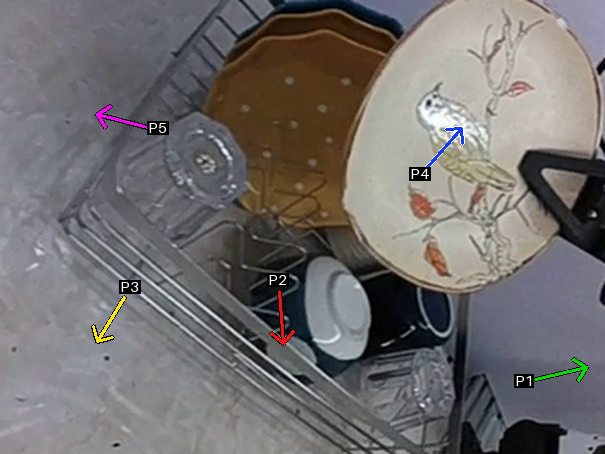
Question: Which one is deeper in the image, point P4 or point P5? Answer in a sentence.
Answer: Point P5 is deeper.

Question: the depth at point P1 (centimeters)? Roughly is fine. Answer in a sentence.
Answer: That's 78 centimetres.

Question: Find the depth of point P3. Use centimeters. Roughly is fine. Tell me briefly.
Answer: Somewhere near 41 centimetres.

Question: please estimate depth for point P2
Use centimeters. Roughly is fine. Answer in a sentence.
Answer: The depth is 39 centimetres.

